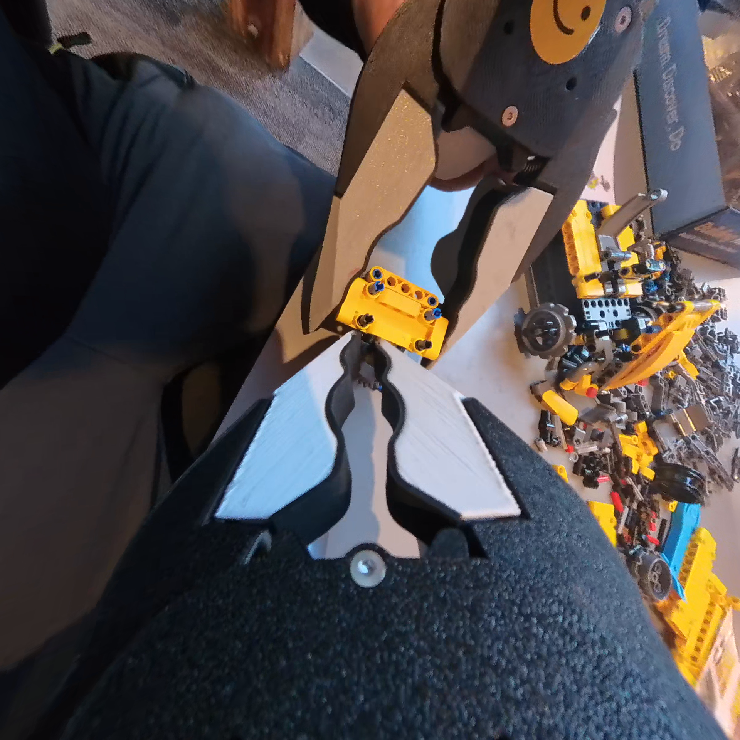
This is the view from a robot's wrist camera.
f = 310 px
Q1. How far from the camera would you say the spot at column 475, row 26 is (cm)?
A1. 9.7 centimetres

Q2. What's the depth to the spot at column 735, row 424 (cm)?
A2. 33.1 centimetres

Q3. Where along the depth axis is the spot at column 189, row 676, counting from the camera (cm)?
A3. 4.0 centimetres

